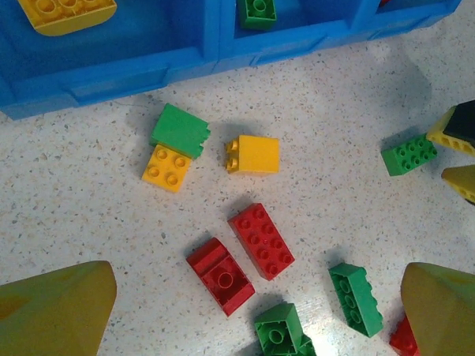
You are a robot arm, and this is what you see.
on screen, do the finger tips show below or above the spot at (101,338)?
above
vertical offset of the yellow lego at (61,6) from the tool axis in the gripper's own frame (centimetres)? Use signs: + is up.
7.6
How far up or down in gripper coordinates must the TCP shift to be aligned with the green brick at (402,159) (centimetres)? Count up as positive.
-7.9
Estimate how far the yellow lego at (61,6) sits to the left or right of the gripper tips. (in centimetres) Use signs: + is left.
15.3
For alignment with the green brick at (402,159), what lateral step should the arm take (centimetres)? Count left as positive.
-16.6
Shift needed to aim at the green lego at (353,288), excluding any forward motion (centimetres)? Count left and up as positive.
(-9.1, -16.2)
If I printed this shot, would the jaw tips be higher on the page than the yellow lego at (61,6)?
no
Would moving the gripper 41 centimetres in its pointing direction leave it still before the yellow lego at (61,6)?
no
